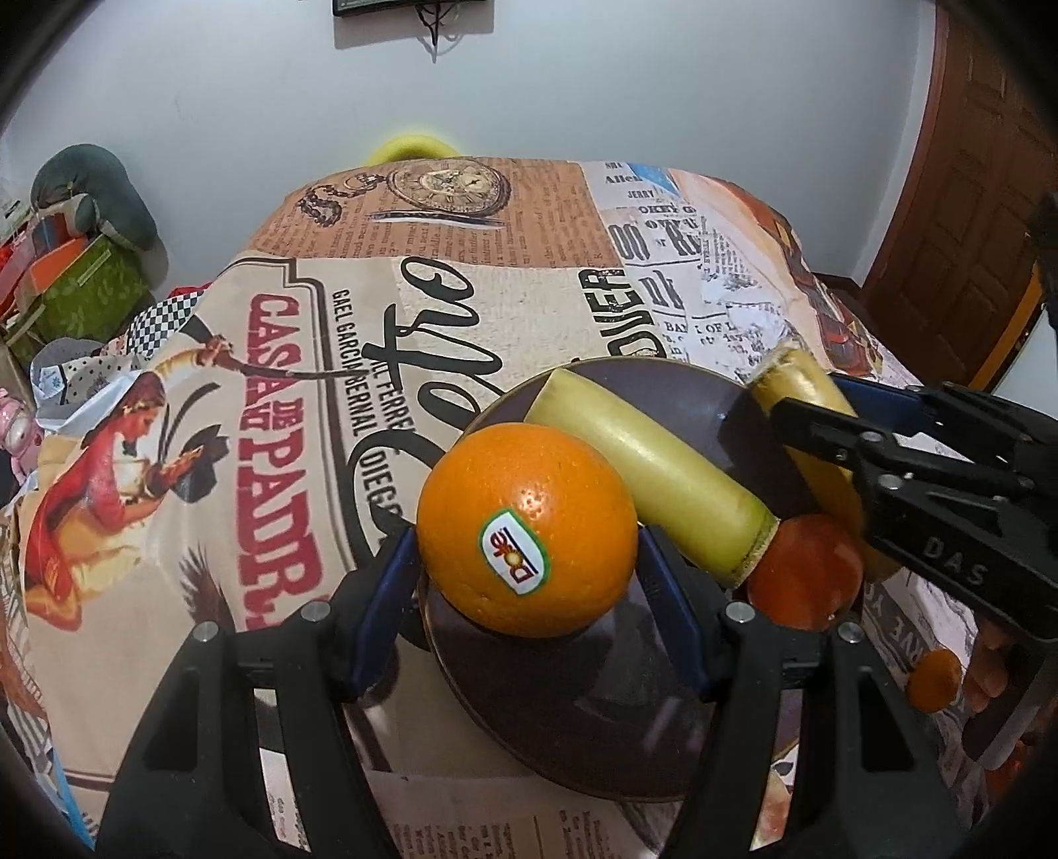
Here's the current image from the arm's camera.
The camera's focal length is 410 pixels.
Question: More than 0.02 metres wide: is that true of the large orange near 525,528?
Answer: Yep.

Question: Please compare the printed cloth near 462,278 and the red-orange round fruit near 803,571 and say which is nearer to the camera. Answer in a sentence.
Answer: Of the printed cloth near 462,278 and the red-orange round fruit near 803,571, the one in front from the camera's view is the red-orange round fruit.

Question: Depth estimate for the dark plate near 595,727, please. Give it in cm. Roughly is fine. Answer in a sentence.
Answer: The dark plate near 595,727 is at a depth of 11 centimetres.

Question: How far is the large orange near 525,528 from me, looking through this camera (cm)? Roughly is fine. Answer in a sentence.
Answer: In this image, the depth of the large orange near 525,528 is roughly 9 centimetres.

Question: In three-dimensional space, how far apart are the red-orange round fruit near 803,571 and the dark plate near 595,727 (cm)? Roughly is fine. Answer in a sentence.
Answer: The real-world distance between the red-orange round fruit near 803,571 and the dark plate near 595,727 is approximately 9 centimetres.

